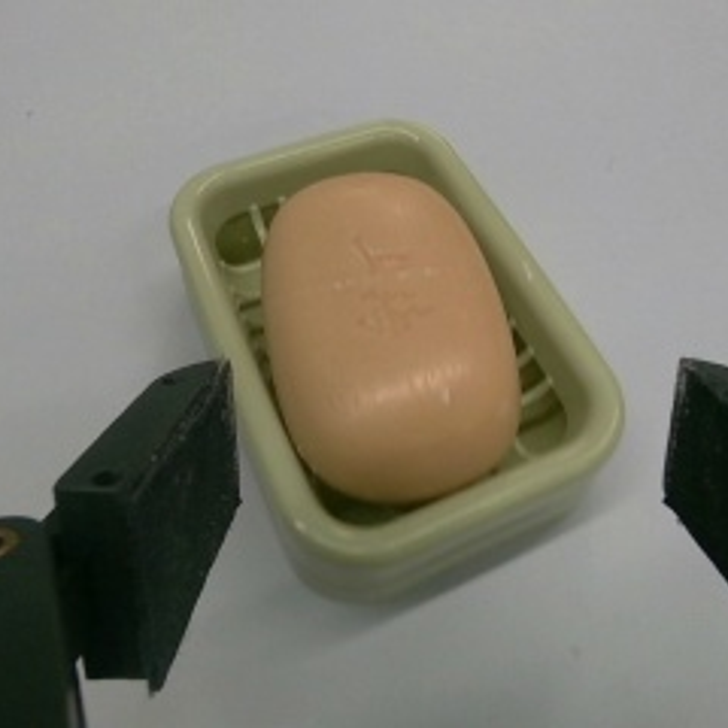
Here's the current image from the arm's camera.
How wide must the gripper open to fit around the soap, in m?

approximately 0.054 metres

